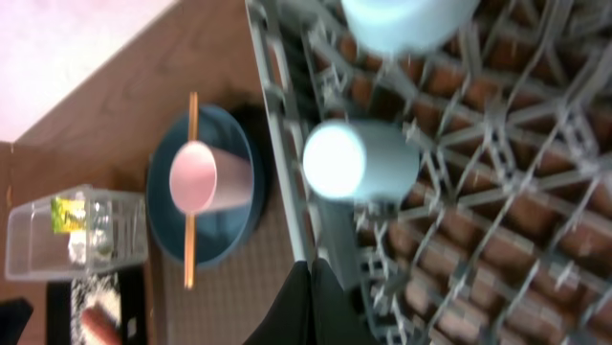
After flipping this image so left swaps with right, is the pale-pink cup on the right or left?
right
Which vertical edge of the picture, right or left, is nearest to the pale-pink cup?
left
